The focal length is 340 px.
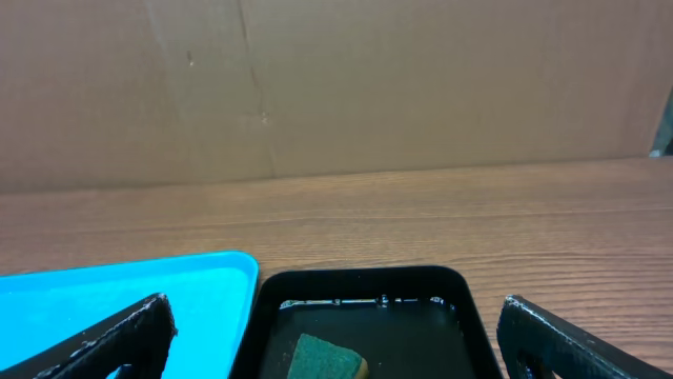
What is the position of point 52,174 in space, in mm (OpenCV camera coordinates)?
(-575, -29, 690)

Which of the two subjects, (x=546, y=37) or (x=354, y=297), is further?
(x=546, y=37)

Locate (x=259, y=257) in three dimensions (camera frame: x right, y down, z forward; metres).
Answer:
(-0.094, 0.087, 0.432)

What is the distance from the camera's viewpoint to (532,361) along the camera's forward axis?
8.0 centimetres

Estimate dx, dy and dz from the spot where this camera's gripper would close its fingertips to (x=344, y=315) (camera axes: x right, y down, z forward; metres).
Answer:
(0.011, 0.087, 0.231)

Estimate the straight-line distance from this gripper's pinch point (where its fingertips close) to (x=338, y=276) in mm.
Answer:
243

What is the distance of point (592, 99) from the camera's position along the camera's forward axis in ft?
1.767

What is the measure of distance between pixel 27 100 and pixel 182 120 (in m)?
0.289

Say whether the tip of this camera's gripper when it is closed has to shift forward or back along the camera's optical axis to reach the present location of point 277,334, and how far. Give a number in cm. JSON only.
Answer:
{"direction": "forward", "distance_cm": 21.9}

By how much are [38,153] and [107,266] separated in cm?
42.8

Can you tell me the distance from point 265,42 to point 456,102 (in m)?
0.323

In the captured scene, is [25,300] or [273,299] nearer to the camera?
[273,299]

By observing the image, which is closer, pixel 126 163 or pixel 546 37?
pixel 546 37

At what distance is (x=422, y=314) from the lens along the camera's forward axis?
31.8cm

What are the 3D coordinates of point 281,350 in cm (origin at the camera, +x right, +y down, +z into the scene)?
(-4.6, 14.2, 29.8)

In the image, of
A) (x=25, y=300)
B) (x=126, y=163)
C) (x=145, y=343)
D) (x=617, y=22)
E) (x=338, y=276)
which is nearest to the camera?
(x=145, y=343)

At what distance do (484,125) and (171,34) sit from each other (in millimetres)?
531

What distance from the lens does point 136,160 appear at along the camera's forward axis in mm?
657

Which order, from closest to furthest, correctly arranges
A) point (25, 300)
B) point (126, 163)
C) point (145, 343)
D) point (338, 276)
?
point (145, 343) → point (338, 276) → point (25, 300) → point (126, 163)

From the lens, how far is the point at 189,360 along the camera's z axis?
298 mm

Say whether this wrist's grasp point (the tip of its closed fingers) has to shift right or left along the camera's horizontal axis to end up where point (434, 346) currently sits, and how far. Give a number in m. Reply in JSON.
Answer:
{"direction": "right", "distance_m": 0.085}

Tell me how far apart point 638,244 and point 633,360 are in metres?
0.433

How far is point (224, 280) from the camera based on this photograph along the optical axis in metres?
0.394

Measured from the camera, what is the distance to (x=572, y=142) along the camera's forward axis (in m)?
0.575

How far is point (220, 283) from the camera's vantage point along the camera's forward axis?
38.9 cm

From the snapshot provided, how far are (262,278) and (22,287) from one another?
0.980 feet

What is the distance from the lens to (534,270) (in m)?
0.359
